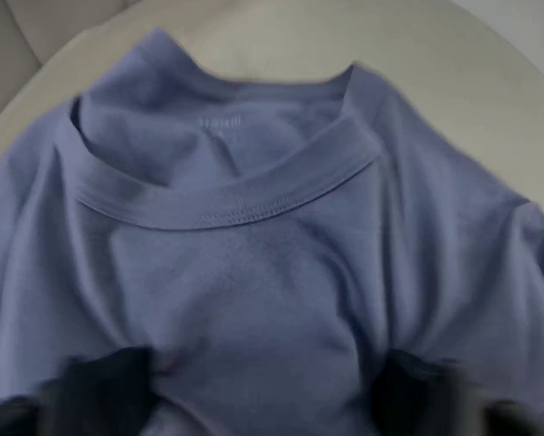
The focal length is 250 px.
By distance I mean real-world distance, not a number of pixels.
Prompt: Between the spot at <232, 32> and the spot at <365, 146>, what's the distance?
Response: 14.8 cm

Prompt: Measure the straight-line distance from the spot at <195, 109> to the spot at <396, 258>.
Response: 13.1 cm

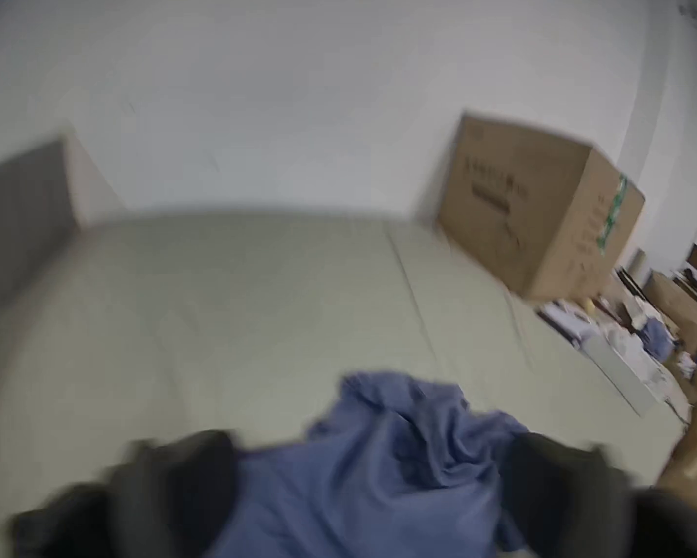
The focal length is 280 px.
Prompt: Between the spot at <282, 385> and the spot at <581, 146>, what's the distance?
Response: 86.9 cm

Prompt: Measure the straight-line distance from the spot at <345, 394> to the spot at <230, 98>.
Response: 94.4 cm

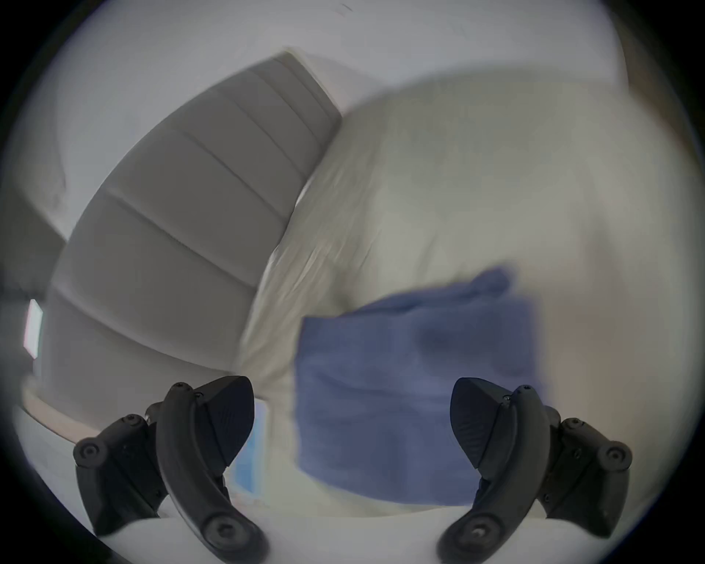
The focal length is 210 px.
Prompt: Between the spot at <288, 188> and the spot at <506, 190>, what's the distance?
Response: 41.9 cm

Prompt: Measure the straight-line distance from the spot at <359, 353> to the spot at <317, 289>.
Response: 11.4 cm

